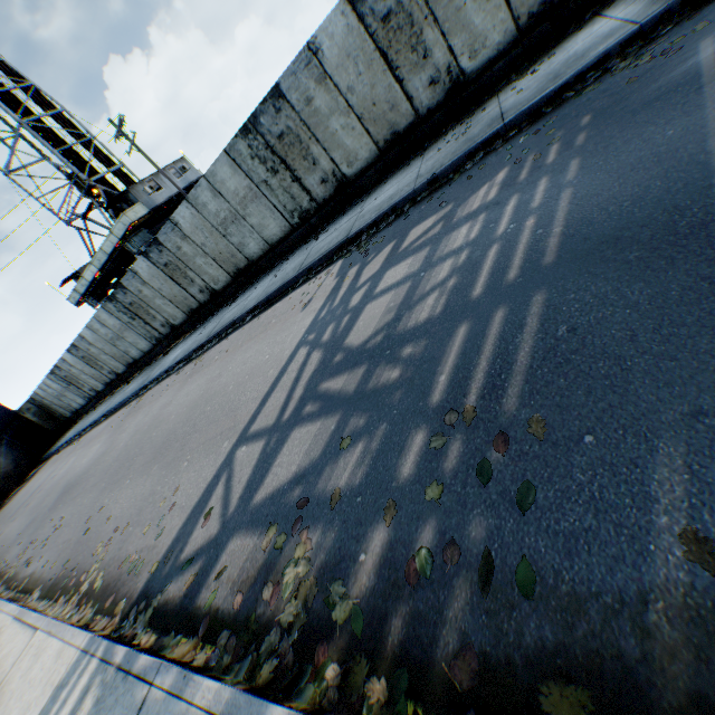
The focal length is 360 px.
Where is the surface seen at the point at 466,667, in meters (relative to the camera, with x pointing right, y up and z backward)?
(0.50, -1.43, -1.65)

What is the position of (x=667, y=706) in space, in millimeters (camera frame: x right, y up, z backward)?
(1052, -1184, -1213)

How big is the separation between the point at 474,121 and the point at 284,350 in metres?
6.28

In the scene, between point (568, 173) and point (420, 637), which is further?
point (568, 173)

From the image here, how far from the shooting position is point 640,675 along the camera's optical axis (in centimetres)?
130

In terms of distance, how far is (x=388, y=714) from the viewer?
1708 millimetres

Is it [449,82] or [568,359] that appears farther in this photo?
[449,82]

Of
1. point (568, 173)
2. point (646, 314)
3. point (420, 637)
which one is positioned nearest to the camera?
point (420, 637)

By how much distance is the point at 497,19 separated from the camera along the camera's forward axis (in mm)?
7328

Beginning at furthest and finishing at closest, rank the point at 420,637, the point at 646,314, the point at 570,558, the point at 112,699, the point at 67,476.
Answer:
the point at 67,476 > the point at 112,699 > the point at 646,314 > the point at 420,637 > the point at 570,558

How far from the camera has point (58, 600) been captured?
562cm

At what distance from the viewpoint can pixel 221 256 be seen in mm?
13188

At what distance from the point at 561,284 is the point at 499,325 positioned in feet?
1.85

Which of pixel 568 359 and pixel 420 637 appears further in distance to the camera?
pixel 568 359

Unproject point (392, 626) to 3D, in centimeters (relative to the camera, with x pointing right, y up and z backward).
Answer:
(20, -149, -199)

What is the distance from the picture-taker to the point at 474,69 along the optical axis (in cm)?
796

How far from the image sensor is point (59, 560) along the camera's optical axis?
23.0 ft

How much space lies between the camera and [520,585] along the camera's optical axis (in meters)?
1.72

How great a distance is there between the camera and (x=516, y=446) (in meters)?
2.21

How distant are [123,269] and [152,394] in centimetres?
2597

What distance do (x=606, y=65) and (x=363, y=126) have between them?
5530 millimetres

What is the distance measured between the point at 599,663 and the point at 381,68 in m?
10.5

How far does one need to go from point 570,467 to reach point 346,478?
1730 mm
